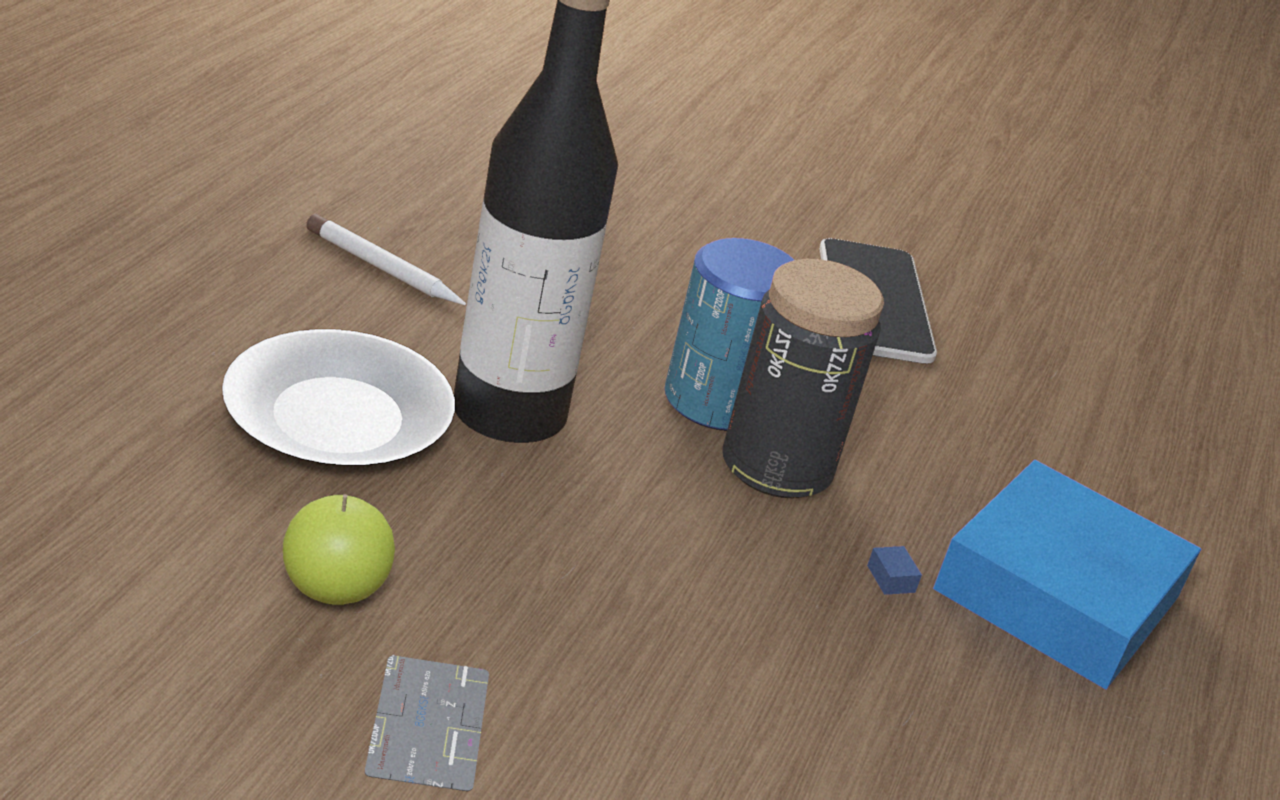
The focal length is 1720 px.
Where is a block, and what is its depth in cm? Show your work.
Location: (894, 570)
Edges: (880, 547), (907, 592)
Size in pixels = √((907 − 880)² + (592 − 547)²) = 52 px
Physical size ≈ 3.1 cm
Depth = focal length × physical size / size in pixels = 1720 × 3.1 / 52 = 102.5 cm
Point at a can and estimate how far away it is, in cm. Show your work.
Location: (718, 327)
Edges: (683, 414), (751, 240)
Size in pixels = √((751 − 683)² + (414 − 240)²) = 187 px
Physical size ≈ 12.3 cm
Depth = focal length × physical size / size in pixels = 1720 × 12.3 / 187 = 113.1 cm
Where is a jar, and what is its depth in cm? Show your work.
Location: (802, 377)
Edges: (769, 494), (835, 263)
Size in pixels = √((835 − 769)² + (494 − 263)²) = 240 px
Physical size ≈ 15.1 cm
Depth = focal length × physical size / size in pixels = 1720 × 15.1 / 240 = 108.2 cm
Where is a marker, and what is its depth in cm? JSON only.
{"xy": [380, 258], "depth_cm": 122.4}
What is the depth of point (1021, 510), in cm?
106.3
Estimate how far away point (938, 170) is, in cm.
154.5
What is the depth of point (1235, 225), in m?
1.568
